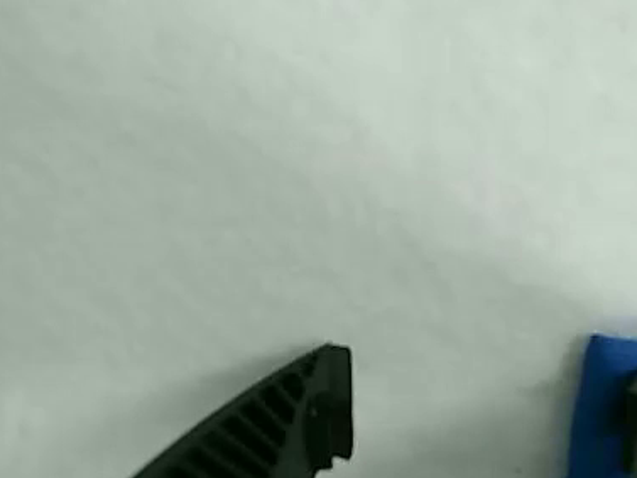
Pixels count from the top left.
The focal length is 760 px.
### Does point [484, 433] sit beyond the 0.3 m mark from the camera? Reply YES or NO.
NO.

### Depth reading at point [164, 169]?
Roughly 0.132 m.

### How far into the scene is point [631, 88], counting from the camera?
Roughly 0.124 m.

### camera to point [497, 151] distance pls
Roughly 0.127 m.

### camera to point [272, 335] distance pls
Roughly 0.136 m.

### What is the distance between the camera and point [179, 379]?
Roughly 0.139 m.

